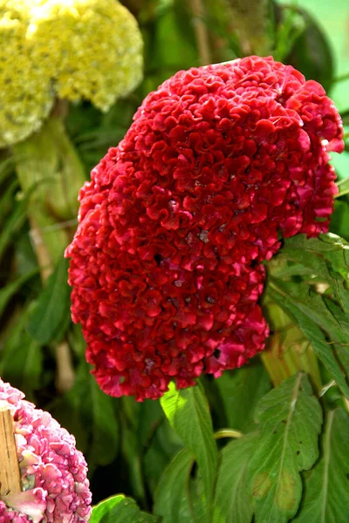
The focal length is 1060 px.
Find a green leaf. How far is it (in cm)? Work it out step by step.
Location: (194, 431)
Edge pixels: (173, 383), (209, 512)
Size in the image = sqrt((209 - 173)^2 + (512 - 383)^2) = 134 px
Actual size ≈ 5.2 cm
Distance from the camera = focal length * actual size / size in the image = 1060 * 5.2 / 134 = 41.1 cm
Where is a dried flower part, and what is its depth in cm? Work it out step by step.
Location: (197, 221)
Edge pixels: (106, 391), (281, 64)
Size in the image = sqrt((281 - 106)^2 + (391 - 64)^2) = 371 px
Actual size ≈ 13.4 cm
Distance from the camera = focal length * actual size / size in the image = 1060 * 13.4 / 371 = 38.3 cm
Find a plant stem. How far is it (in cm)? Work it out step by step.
Location: (52, 206)
Edge pixels: (55, 109), (63, 391)
Size in the image = sqrt((63 - 55)^2 + (391 - 109)^2) = 282 px
Actual size ≈ 15.6 cm
Distance from the camera = focal length * actual size / size in the image = 1060 * 15.6 / 282 = 58.6 cm
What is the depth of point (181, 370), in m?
0.394
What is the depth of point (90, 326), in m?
0.395
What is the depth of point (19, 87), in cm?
53.8
